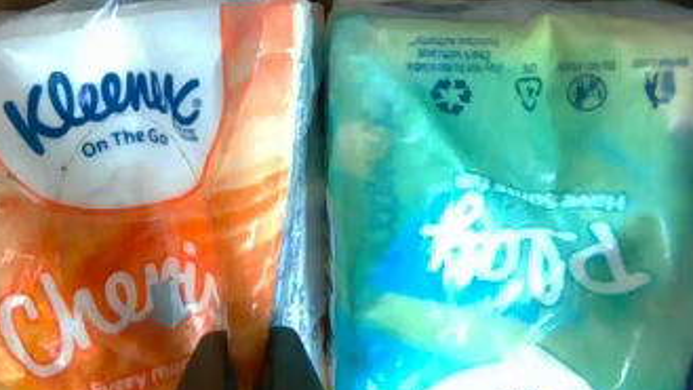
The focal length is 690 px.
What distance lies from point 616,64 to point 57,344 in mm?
83

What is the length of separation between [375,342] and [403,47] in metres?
0.041

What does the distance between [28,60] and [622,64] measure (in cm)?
7.7

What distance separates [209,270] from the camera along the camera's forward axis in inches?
3.56

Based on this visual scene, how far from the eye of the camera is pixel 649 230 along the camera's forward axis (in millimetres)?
100

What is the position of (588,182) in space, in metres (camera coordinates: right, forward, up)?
(0.032, 0.096, 0.002)

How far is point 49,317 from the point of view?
9.1 cm

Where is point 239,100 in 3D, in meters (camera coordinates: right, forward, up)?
(-0.014, 0.087, 0.012)

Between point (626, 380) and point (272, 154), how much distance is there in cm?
6.2

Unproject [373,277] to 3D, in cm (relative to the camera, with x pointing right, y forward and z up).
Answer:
(0.3, 9.6, -1.1)

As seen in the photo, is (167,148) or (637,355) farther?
(637,355)

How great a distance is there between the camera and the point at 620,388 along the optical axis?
10.9 centimetres

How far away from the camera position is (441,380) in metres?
0.103

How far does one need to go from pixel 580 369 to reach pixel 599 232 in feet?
0.071

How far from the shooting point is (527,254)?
0.098m

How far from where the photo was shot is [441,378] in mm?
103

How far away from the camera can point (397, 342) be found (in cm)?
10.0

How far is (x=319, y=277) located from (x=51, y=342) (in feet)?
0.127

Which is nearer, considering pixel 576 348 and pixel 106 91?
pixel 106 91

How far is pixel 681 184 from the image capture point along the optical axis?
99 millimetres
